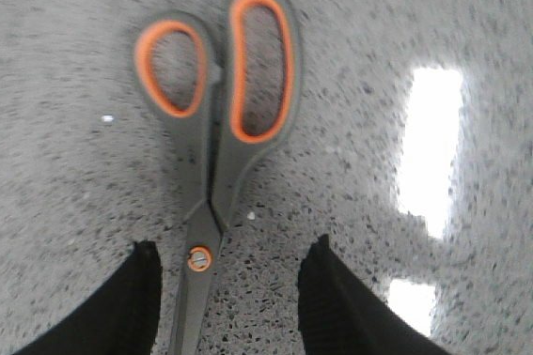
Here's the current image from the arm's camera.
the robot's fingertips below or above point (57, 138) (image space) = below
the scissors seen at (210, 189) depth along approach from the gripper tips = 3.3 in
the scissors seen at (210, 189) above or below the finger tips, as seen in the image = above
